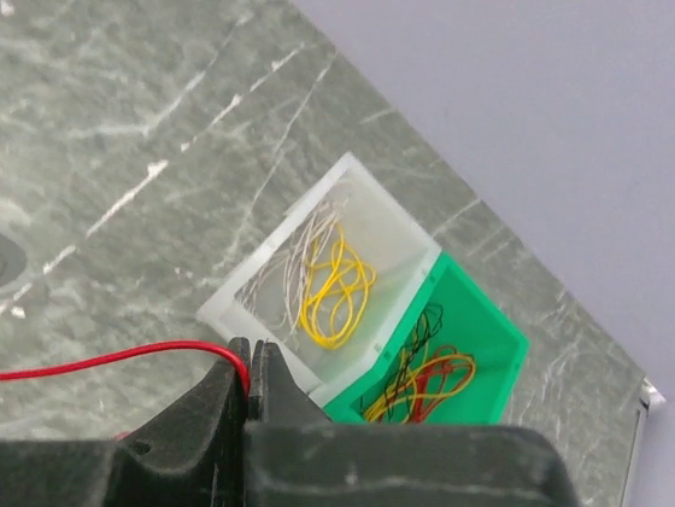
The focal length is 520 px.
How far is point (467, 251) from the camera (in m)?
0.59
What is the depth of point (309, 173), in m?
0.52
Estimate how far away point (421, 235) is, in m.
0.46
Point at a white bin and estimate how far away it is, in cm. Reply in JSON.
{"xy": [395, 246], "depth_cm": 47.5}
